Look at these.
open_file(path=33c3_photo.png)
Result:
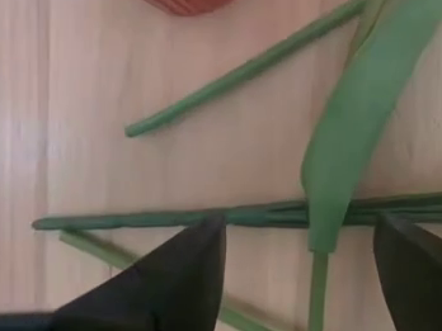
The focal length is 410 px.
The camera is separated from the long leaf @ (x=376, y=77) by 108 millimeters.
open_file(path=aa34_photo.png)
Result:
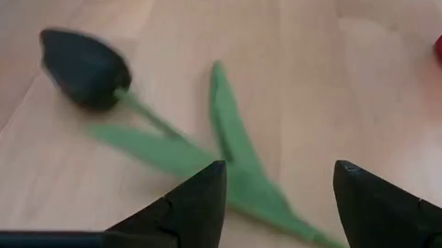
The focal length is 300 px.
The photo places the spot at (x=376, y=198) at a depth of 71 millimeters.
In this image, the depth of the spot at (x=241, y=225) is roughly 133 millimeters.
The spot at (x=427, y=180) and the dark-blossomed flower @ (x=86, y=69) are 183 millimeters apart.
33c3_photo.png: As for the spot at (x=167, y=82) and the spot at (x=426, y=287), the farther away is the spot at (x=167, y=82).
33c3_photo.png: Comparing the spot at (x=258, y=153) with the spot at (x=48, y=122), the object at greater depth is the spot at (x=48, y=122).
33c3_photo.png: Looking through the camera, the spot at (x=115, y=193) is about 147 millimeters away.
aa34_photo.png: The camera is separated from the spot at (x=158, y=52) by 193 millimeters.
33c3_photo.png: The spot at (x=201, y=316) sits 79 millimeters from the camera.
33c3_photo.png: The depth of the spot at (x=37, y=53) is 153 millimeters.
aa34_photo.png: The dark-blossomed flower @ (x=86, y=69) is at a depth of 146 millimeters.
